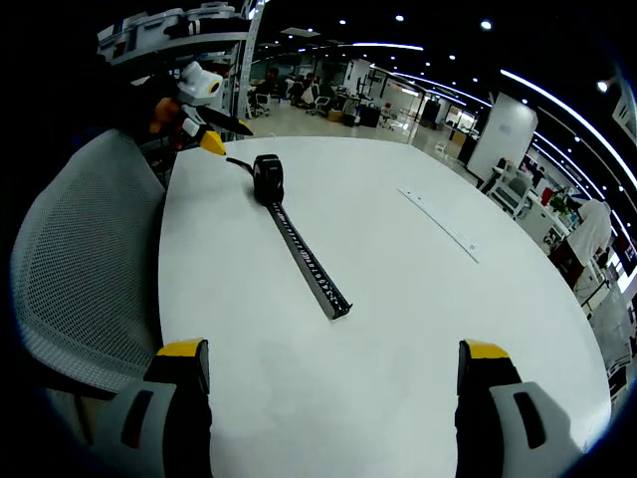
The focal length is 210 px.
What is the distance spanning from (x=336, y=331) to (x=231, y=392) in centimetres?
14.6

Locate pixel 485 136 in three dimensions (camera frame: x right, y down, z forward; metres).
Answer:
(3.895, -2.639, 3.575)

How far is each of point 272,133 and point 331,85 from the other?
327.3cm

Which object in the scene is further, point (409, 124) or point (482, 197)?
point (409, 124)

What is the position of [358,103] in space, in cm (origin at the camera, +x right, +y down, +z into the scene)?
(76.3, -334.7, 414.9)

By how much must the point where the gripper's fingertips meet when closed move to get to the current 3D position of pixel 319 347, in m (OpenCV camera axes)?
(-0.012, 0.058, 0.100)

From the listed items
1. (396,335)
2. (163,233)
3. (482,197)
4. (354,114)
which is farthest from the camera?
(354,114)

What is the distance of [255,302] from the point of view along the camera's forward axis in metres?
0.25

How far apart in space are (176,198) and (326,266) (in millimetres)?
351

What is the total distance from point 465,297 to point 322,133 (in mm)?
3731

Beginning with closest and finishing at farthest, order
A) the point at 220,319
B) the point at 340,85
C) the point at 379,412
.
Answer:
the point at 379,412
the point at 220,319
the point at 340,85

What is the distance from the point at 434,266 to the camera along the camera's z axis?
36.2 cm

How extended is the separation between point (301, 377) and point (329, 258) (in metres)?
0.18

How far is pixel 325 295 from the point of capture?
26.0 cm

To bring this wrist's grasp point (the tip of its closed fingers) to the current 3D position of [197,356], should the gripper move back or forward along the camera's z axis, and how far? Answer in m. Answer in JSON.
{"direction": "back", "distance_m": 0.045}

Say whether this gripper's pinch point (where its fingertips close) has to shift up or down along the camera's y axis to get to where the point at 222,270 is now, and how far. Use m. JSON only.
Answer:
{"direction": "up", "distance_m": 0.025}

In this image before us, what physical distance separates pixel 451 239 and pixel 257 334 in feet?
1.49

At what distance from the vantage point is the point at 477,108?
4059mm

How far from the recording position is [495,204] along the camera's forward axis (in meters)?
0.76

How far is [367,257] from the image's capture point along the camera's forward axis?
1.133ft

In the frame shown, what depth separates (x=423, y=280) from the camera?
33.2 centimetres

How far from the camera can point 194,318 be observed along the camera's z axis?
8.35 inches

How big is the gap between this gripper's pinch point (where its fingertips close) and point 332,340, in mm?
121

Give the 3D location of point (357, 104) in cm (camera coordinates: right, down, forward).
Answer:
(74.1, -333.0, 417.2)

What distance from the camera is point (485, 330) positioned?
10.70 inches

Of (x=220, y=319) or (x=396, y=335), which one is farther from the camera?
(x=396, y=335)

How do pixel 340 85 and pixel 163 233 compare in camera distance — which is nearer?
pixel 163 233
